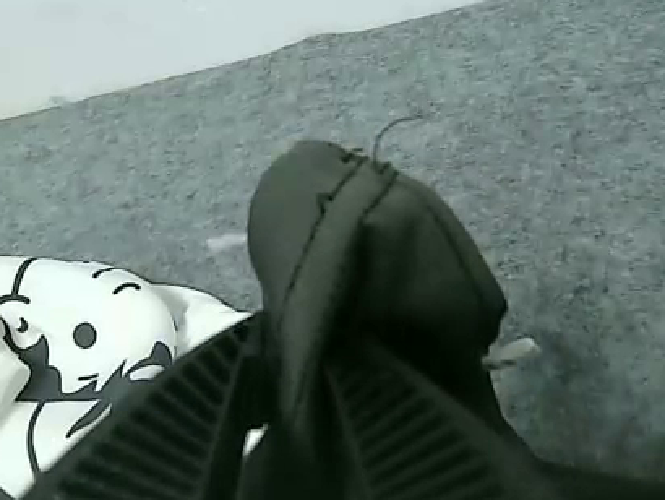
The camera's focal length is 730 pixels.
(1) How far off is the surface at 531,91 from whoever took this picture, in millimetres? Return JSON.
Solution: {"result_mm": 345}
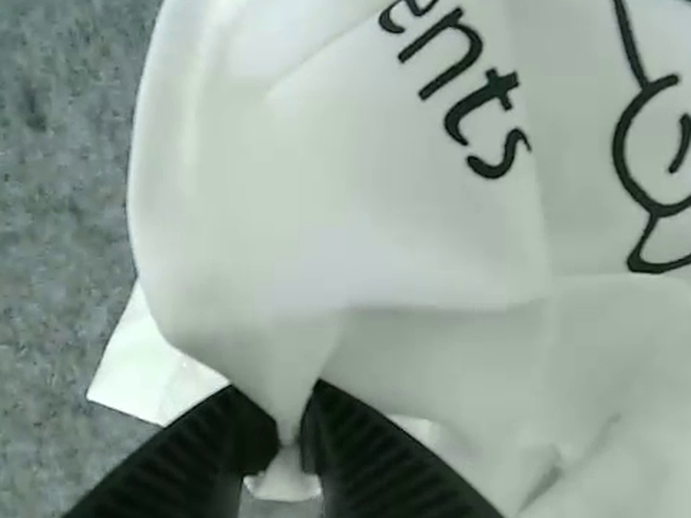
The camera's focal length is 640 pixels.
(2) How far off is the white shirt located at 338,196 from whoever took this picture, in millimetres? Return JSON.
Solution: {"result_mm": 132}
